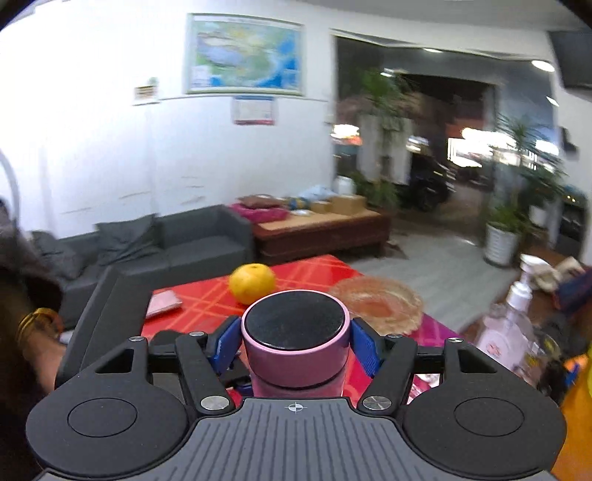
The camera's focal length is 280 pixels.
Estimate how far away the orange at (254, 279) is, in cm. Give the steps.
Physical size ≈ 9.8 cm
Opposite edges: (231, 292), (272, 271)
Apparent size = √((272 − 231)² + (292 − 271)²) = 46 px
Distance from the camera = focal length × physical size ÷ apparent size = 280 × 9.8 ÷ 46 = 59.7 cm
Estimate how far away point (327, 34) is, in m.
2.290
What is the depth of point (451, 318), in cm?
169.5
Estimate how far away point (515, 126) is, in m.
2.087
